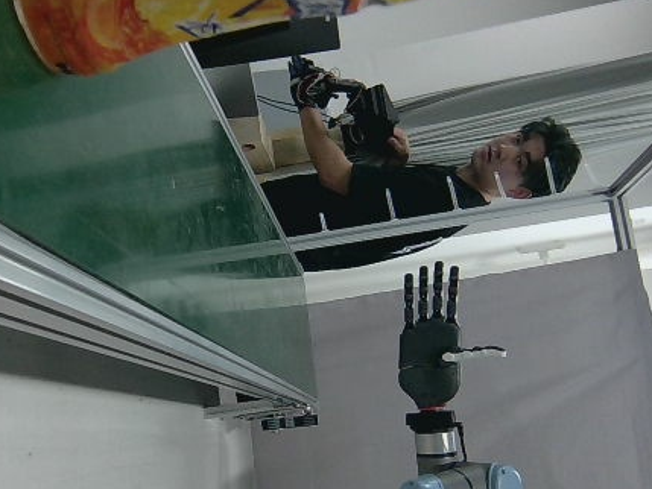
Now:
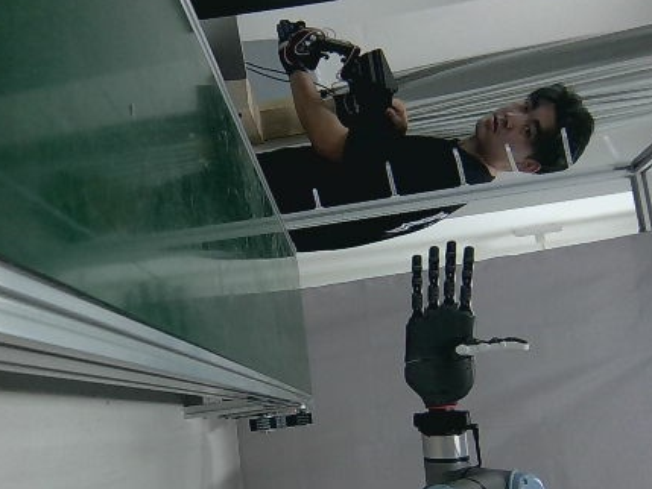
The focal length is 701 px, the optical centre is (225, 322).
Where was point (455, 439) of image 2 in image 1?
[443, 436]
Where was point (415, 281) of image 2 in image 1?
[407, 297]
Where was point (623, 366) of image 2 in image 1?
[603, 373]
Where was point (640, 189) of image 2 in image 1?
[617, 212]
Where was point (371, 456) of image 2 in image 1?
[374, 456]
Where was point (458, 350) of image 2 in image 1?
[444, 357]
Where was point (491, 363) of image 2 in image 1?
[483, 371]
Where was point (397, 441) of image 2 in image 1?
[396, 442]
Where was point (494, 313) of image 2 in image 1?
[487, 324]
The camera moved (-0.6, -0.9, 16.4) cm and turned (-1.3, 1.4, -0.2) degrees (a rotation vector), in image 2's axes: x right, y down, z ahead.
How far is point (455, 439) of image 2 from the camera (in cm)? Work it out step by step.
In image 1: (443, 436)
Lens distortion: small
Without the rotation = (443, 436) rotated by (1.3, -1.4, 0.2) degrees = (423, 420)
Parallax in x = 423 - 455 = -32 px
Pixels from centre = 423 - 225 = 198 px
Depth = (focal length * move right - pixels from centre * move ahead) / parallax = (701 * (-0.6) - 198 * 16.4) / (-32) = (-420.6 - 3247.2) / (-32) = -3667.8 / (-32) = 114.6 cm
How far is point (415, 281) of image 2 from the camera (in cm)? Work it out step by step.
In image 1: (407, 297)
Lens distortion: small
Without the rotation = (407, 297) rotated by (1.3, -1.4, 0.2) degrees = (389, 282)
Parallax in x = 389 - 415 = -26 px
Pixels from centre = 389 - 225 = 164 px
Depth = (focal length * move right - pixels from centre * move ahead) / parallax = (701 * (-0.6) - 164 * 16.4) / (-26) = (-420.6 - 2689.6) / (-26) = -3110.2 / (-26) = 119.6 cm
